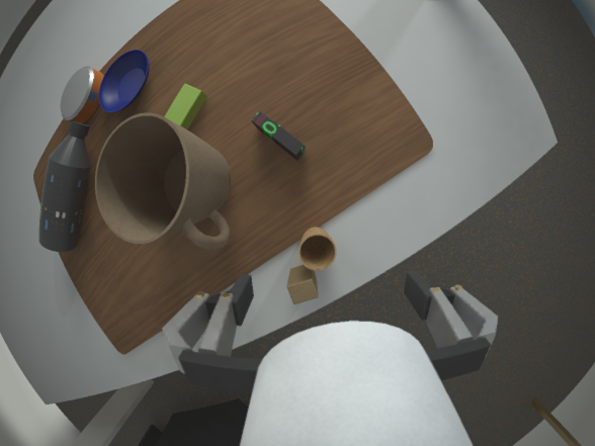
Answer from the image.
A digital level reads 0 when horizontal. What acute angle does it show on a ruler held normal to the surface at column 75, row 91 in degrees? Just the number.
90

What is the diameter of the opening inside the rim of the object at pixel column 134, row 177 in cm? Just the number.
9.1

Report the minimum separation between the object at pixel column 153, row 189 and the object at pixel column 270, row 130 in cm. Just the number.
4.4

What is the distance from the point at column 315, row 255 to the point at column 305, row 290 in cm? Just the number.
4.5

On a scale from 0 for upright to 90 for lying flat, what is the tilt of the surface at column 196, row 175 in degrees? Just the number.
2

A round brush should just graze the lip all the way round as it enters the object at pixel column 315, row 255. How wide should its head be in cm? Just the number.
2.9

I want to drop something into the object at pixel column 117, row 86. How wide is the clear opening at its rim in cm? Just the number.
8.8

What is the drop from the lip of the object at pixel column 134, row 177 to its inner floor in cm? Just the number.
10.1

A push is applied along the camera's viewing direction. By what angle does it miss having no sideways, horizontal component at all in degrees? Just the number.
7

